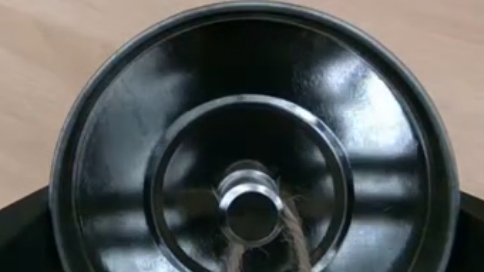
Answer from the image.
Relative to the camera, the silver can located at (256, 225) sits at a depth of 3.0 inches.
